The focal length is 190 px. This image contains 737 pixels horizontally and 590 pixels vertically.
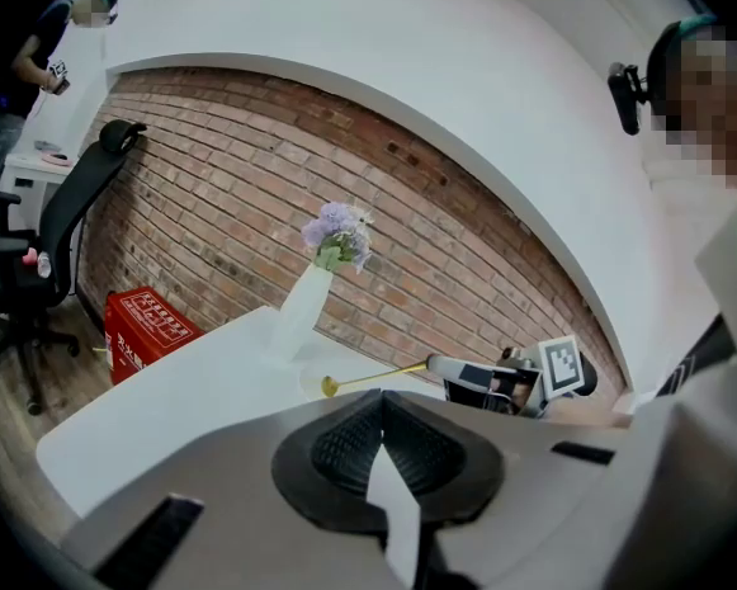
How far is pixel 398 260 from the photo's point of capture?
585 mm

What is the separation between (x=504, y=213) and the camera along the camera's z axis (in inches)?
22.57

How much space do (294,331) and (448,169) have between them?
0.663 meters

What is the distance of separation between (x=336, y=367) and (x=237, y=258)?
0.462 metres

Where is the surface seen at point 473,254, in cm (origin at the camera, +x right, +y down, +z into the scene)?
(36.1, -14.1, 59.5)

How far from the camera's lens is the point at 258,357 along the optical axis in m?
0.358

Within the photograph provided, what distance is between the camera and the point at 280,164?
0.513 meters

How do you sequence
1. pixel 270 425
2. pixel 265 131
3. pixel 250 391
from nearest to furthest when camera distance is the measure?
1. pixel 270 425
2. pixel 250 391
3. pixel 265 131

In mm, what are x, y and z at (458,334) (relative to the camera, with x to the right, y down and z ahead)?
(325, 144, 642)

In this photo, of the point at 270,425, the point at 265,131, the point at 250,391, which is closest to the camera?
the point at 270,425

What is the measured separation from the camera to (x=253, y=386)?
287 mm

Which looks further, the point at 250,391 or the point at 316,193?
the point at 316,193

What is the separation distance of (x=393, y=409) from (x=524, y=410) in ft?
0.595

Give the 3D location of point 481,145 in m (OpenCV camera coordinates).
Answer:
(0.303, -0.415, 0.395)

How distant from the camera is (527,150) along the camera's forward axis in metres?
0.391

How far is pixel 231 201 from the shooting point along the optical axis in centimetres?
52.1

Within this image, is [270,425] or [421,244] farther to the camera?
[421,244]

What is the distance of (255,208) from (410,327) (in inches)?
24.95

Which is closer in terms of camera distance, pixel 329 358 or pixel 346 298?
pixel 329 358

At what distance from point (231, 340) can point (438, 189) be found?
700 mm

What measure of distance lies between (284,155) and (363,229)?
1.516 ft

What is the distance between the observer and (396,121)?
45.8cm

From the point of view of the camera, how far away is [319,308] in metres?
0.379
